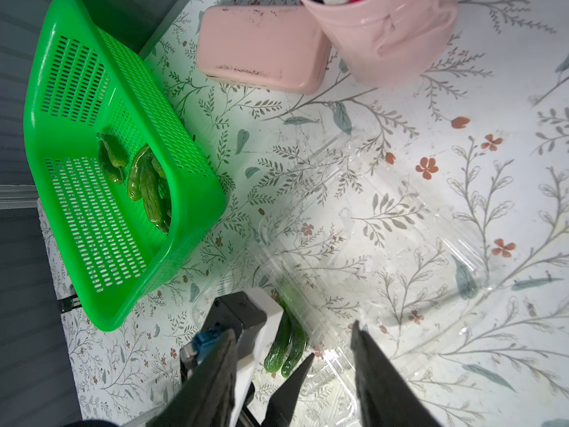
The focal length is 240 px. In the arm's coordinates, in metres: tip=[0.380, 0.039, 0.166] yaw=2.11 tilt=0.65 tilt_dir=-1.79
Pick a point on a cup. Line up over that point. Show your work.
Cup: pixel (386, 38)
Spot straight below the gripper: (379, 259)
Error right in the picture ≈ 0.018 m
Error up in the picture ≈ 0.144 m
Picture right, in the arm's axes = (cos(yaw), sin(yaw)) = (cos(2.11), sin(2.11)) = (-0.513, 0.858)
Picture up, in the arm's axes = (-sin(yaw), cos(yaw)) = (-0.858, -0.513)
Move = error right · picture right + error up · picture up = 0.018 · (-0.513, 0.858) + 0.144 · (-0.858, -0.513) = (-0.133, -0.058) m
Goal = tip + move = (0.380, 0.039) + (-0.133, -0.058) = (0.247, -0.019) m
Length of the move = √((-0.133)² + (-0.058)²) = 0.145 m
Already lined up (within 0.02 m)? 0.145 ≥ 0.02, so no
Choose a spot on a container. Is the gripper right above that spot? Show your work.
Container: pixel (393, 238)
Spot straight below the gripper: (379, 259)
Error right in the picture ≈ 0.012 m
Error up in the picture ≈ 0.021 m
Picture right, in the arm's axes = (cos(yaw), sin(yaw)) = (cos(2.11), sin(2.11)) = (-0.513, 0.858)
Picture up, in the arm's axes = (-sin(yaw), cos(yaw)) = (-0.858, -0.513)
Move = error right · picture right + error up · picture up = 0.012 · (-0.513, 0.858) + 0.021 · (-0.858, -0.513) = (-0.024, 0.000) m
Goal = tip + move = (0.380, 0.039) + (-0.024, 0.000) = (0.356, 0.039) m
Length of the move = √((-0.024)² + 0.000²) = 0.024 m
Lined up (within 0.02 m)? 0.024 ≥ 0.02, so no
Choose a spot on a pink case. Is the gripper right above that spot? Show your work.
Pink case: pixel (261, 46)
Spot straight below the gripper: (379, 259)
Error right in the picture ≈ -0.112 m
Error up in the picture ≈ 0.199 m
Picture right, in the arm's axes = (cos(yaw), sin(yaw)) = (cos(2.11), sin(2.11)) = (-0.513, 0.858)
Picture up, in the arm's axes = (-sin(yaw), cos(yaw)) = (-0.858, -0.513)
Move = error right · picture right + error up · picture up = -0.112 · (-0.513, 0.858) + 0.199 · (-0.858, -0.513) = (-0.113, -0.198) m
Goal = tip + move = (0.380, 0.039) + (-0.113, -0.198) = (0.267, -0.159) m
Length of the move = √((-0.113)² + (-0.198)²) = 0.228 m
Lined up (within 0.02 m)? 0.228 ≥ 0.02, so no
